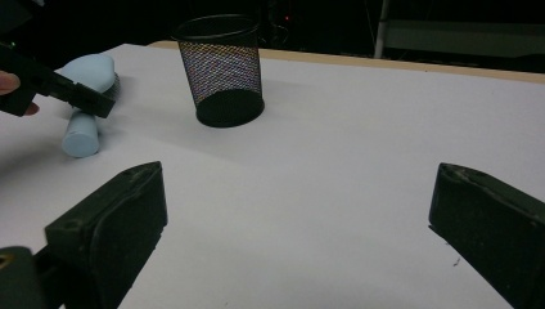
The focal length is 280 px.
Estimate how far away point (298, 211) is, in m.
0.211
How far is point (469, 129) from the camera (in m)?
0.271
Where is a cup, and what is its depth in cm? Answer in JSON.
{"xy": [216, 39], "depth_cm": 25.1}
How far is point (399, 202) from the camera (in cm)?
20.9
